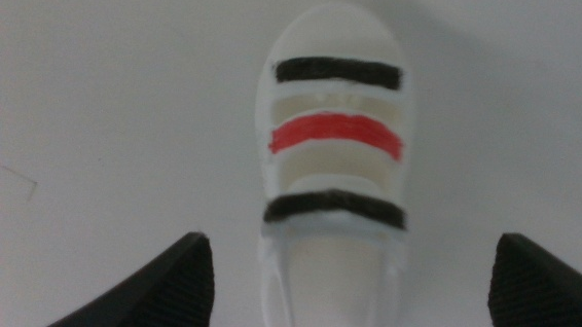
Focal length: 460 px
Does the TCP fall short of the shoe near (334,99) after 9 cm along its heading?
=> No
